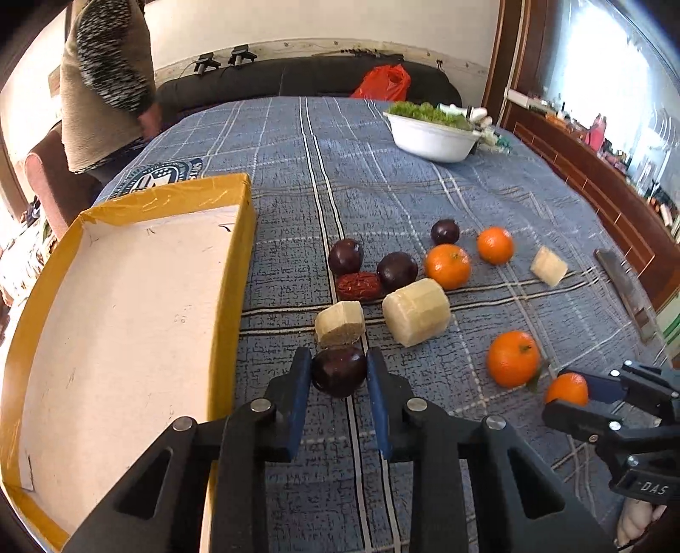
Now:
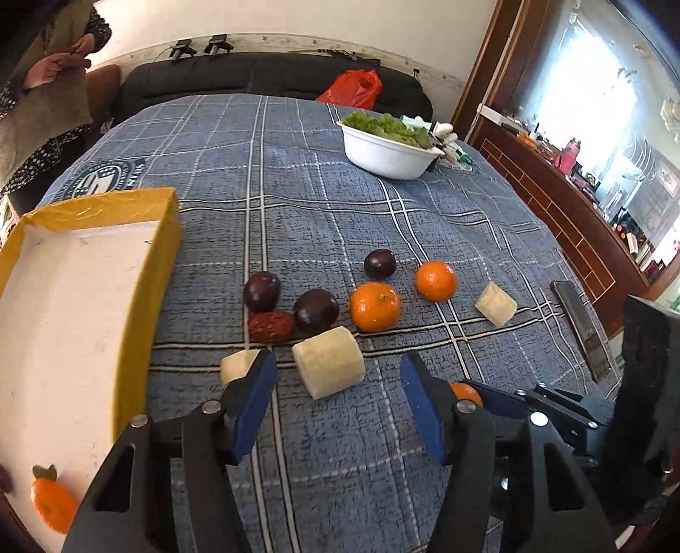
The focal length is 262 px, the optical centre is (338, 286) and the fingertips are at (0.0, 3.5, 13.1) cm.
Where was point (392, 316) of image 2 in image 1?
[465, 273]
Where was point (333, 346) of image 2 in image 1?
[424, 293]
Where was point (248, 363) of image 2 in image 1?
[347, 314]
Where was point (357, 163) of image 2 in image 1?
[407, 150]
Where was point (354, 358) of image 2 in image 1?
[441, 305]
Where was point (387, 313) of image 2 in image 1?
[461, 270]
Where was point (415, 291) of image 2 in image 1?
[478, 256]
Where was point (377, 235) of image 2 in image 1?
[437, 210]
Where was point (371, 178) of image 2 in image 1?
[422, 162]
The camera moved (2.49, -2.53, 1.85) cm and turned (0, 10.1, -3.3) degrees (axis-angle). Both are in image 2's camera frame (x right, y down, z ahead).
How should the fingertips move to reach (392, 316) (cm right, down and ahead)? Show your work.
In image 1: (465, 273)
Lens distortion: small
Corrected for the turn = (465, 273) rotated by (0, -10.1, 3.3) degrees = (412, 279)
Parallax in y = 279 - 316 = -37 px
Pixels from centre = 279 - 286 = -7 px
Depth = (focal length * move down - pixels from centre * move ahead) / parallax = (262 * (-2.53) - (-7) * 1.85) / (-37) = (-662.86 - (-12.95)) / (-37) = -649.91 / (-37) = 17.6 cm
Right of the camera = (x - centre x) * depth / focal length = (392 - 338) * 17.6 / 262 = 3.6 cm
Down from the camera = (y - centre y) * depth / focal length = (316 - 286) * 17.6 / 262 = 2.0 cm
From the fingertips = (right, down, depth) - fingertips = (3.6, 2.0, 17.6) - (0.0, 3.5, 13.1) = (3.6, -1.5, 4.5) cm
Is that point where the fingertips would close? no
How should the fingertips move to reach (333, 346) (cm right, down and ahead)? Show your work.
In image 1: (424, 293)
Lens distortion: small
Corrected for the turn = (424, 293) rotated by (0, -10.1, 3.3) degrees = (375, 296)
Parallax in y = 296 - 346 = -50 px
Pixels from centre = 296 - 286 = 10 px
Depth = (focal length * move down - pixels from centre * move ahead) / parallax = (262 * (-2.53) - 10 * 1.85) / (-50) = (-662.86 - 18.5) / (-50) = -681.36 / (-50) = 13.6 cm
Right of the camera = (x - centre x) * depth / focal length = (333 - 338) * 13.6 / 262 = -0.3 cm
Down from the camera = (y - centre y) * depth / focal length = (346 - 286) * 13.6 / 262 = 3.1 cm
From the fingertips = (right, down, depth) - fingertips = (-0.3, 3.1, 13.6) - (0.0, 3.5, 13.1) = (-0.3, -0.4, 0.5) cm
Is that point where the fingertips would close? maybe
